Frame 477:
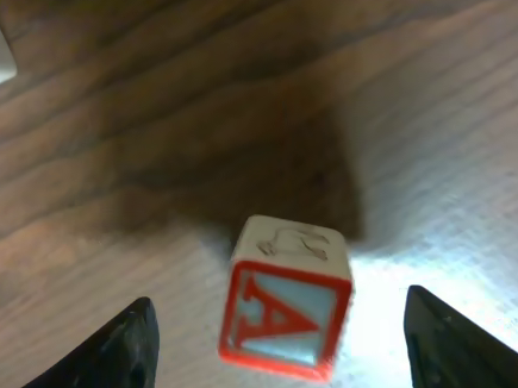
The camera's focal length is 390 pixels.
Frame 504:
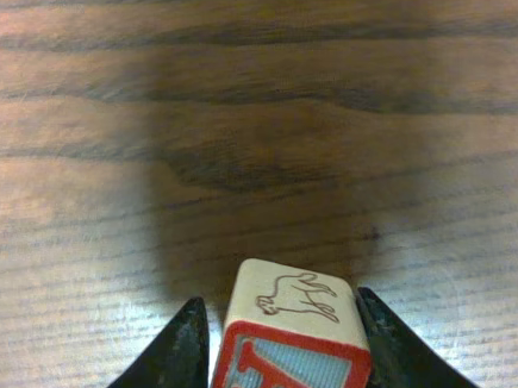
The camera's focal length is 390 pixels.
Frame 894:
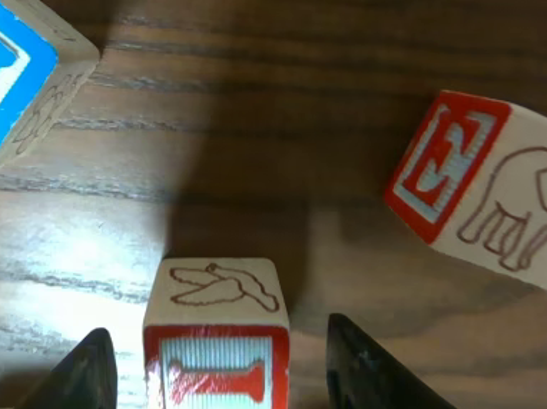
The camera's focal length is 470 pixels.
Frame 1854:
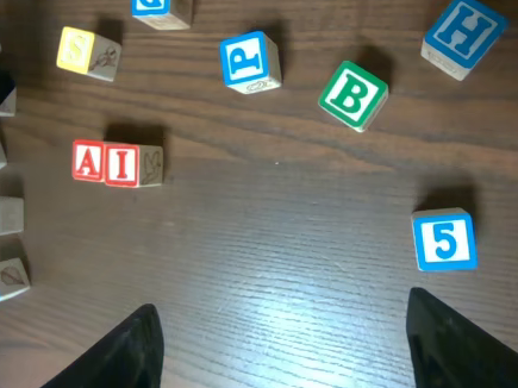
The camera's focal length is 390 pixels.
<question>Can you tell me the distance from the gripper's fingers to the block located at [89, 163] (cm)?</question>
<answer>23.5 centimetres</answer>
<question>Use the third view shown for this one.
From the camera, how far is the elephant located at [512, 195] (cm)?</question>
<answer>8.2 centimetres</answer>
